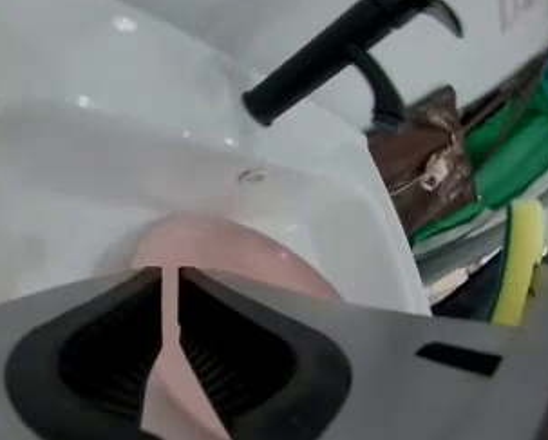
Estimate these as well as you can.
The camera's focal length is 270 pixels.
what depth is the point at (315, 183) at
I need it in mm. I'd estimate 376 mm.
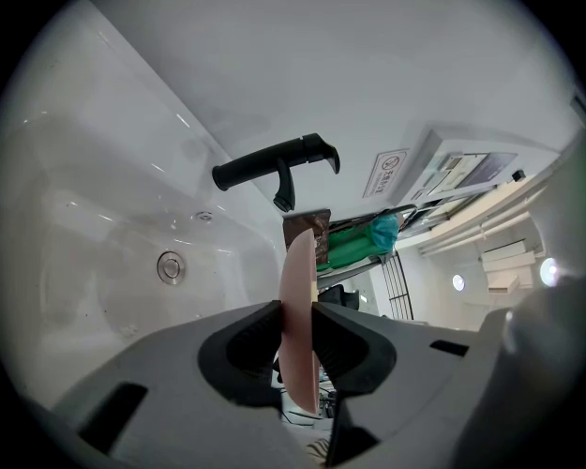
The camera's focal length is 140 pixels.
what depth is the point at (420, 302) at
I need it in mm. I'd estimate 3850 mm.
